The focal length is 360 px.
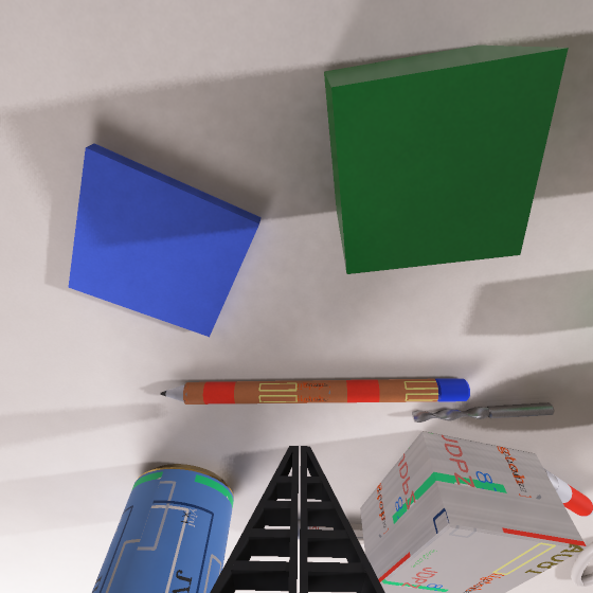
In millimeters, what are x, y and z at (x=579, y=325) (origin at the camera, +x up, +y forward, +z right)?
(-10, 127, 99)

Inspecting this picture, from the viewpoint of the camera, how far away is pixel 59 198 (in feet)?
0.345

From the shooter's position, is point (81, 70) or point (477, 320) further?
point (477, 320)

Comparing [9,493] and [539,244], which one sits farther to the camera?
[9,493]

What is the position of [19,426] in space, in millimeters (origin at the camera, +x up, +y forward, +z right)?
(-61, 170, -130)

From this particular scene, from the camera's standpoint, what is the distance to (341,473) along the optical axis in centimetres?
18.7

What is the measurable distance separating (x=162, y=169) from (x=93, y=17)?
0.034 meters

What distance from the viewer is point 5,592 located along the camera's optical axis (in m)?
0.310

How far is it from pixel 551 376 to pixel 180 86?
161 mm

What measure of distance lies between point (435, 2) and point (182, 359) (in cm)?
13.1

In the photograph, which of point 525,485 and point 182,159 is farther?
point 525,485

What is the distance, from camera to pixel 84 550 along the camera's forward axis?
0.829 feet

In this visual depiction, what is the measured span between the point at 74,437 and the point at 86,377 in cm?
4.7

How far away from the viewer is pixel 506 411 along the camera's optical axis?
148 mm

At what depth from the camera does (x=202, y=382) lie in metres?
0.146

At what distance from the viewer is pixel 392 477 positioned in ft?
0.586

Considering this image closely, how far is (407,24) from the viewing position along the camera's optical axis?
80 mm

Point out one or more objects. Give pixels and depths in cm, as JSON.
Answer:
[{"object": "battery", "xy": [571, 497], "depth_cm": 17.6}, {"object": "cube", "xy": [439, 153], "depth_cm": 6.2}, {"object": "box", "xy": [465, 519], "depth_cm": 13.5}, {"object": "tile", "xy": [156, 243], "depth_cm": 10.7}, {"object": "pen", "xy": [322, 391], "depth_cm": 14.0}]
